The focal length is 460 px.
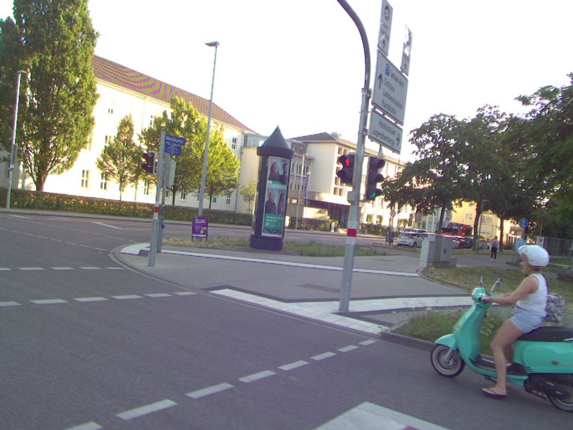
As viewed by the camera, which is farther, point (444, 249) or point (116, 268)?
point (444, 249)

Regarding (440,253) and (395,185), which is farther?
(395,185)

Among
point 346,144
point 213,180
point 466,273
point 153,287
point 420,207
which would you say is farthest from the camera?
point 346,144

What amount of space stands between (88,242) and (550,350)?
16355 millimetres

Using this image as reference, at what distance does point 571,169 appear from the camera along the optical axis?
16106mm

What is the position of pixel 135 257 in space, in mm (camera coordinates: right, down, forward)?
(-4609, 1258, 14265)

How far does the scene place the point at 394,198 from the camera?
115ft

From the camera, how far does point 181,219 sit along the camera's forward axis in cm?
4280

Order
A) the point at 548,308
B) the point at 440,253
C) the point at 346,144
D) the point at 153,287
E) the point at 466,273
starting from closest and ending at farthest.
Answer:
the point at 548,308, the point at 153,287, the point at 466,273, the point at 440,253, the point at 346,144

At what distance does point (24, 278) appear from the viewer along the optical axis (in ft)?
28.4

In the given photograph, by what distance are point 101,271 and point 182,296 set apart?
9.73ft

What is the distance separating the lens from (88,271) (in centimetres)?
1055

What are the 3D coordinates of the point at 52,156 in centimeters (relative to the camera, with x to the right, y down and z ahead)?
(-1730, -414, 3497)

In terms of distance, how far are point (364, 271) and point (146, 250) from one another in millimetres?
7763

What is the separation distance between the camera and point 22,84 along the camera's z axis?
3437 cm

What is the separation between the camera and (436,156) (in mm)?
35267

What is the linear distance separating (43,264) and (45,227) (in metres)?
11.6

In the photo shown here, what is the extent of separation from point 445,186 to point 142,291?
3015 cm

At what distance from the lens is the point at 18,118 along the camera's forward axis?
112 ft

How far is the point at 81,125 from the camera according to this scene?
36.1 m

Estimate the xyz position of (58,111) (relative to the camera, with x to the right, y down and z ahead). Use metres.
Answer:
(-16.45, -7.15, 34.16)

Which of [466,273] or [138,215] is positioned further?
[138,215]

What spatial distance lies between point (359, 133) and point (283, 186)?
1185 cm
